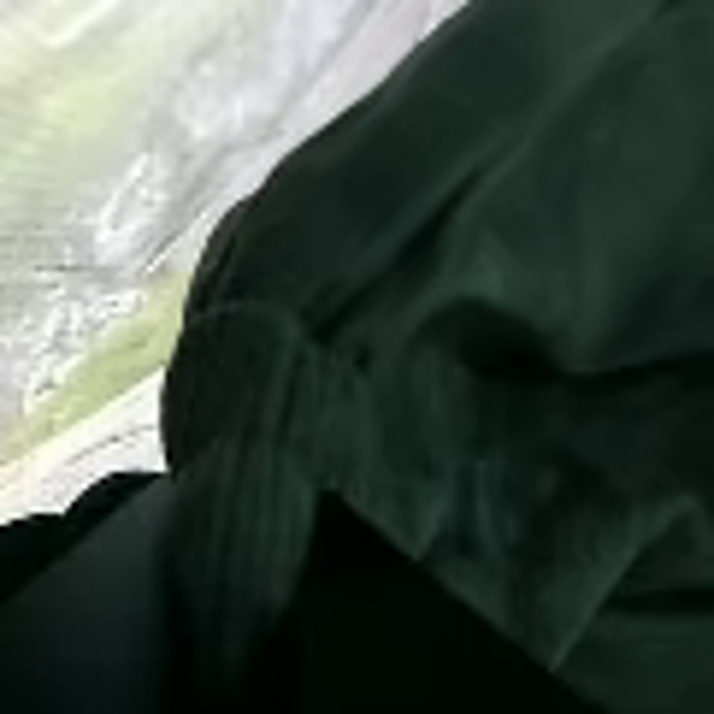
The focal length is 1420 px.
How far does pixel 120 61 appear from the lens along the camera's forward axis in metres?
0.347

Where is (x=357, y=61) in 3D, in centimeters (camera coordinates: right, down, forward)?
(0.0, -7.7, 37.1)

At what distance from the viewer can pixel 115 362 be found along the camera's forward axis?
36.1 centimetres

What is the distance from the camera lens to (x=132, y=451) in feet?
1.209

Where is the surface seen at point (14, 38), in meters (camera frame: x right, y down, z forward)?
(-0.083, -0.078, 0.336)

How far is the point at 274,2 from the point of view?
359mm

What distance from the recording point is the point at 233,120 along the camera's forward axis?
1.183 feet

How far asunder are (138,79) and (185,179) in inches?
1.11

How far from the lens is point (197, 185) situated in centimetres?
36.1

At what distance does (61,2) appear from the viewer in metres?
0.339

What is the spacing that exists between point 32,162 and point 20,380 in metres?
0.055

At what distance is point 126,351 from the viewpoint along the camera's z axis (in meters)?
0.362

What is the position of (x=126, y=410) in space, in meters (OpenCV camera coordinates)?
(-0.060, 0.014, 0.365)

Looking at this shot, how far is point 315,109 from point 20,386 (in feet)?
0.343

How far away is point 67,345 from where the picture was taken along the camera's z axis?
355mm

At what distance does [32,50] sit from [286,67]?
0.216 ft
